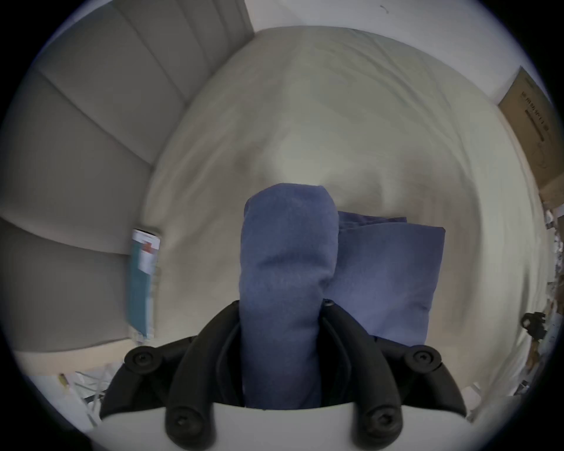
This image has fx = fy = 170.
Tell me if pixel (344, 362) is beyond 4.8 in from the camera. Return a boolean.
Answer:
false
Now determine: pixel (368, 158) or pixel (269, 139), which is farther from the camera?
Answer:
pixel (269, 139)
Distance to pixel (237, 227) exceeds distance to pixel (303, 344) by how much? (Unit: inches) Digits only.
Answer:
4.7
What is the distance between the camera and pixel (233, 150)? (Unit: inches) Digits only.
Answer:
8.6
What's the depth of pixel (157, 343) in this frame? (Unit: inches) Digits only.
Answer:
7.0
